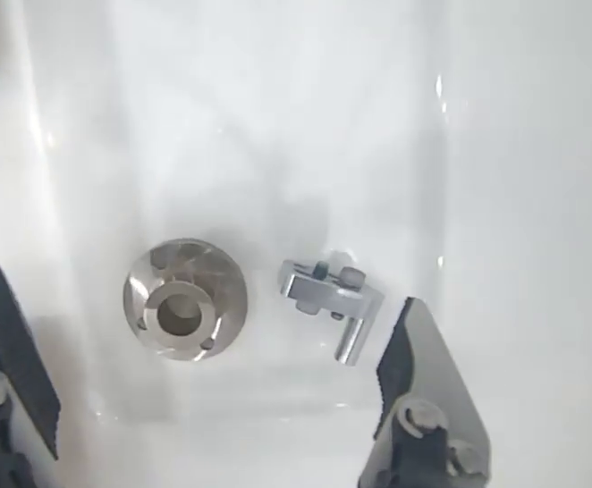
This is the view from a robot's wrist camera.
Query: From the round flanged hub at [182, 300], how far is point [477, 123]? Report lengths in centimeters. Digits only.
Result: 13.4
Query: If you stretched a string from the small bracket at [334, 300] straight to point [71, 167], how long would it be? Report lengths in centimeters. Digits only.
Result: 12.4
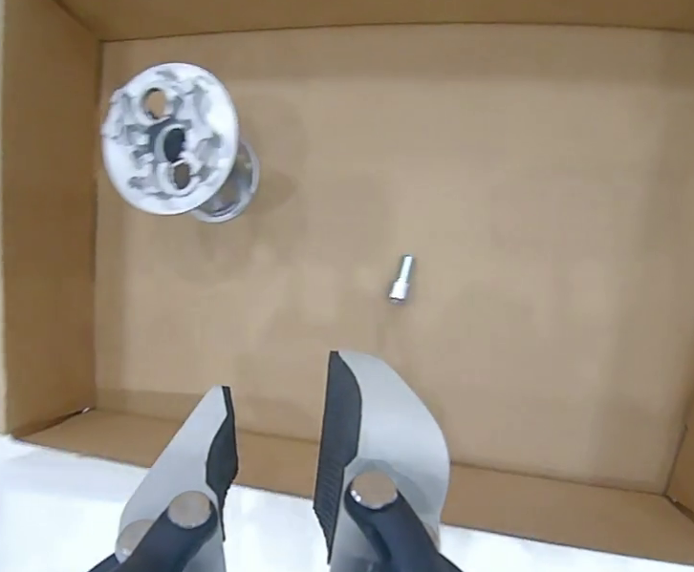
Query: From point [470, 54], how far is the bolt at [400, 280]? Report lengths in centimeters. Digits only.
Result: 10.7
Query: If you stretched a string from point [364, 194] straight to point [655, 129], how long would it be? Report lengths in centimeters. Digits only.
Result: 12.9
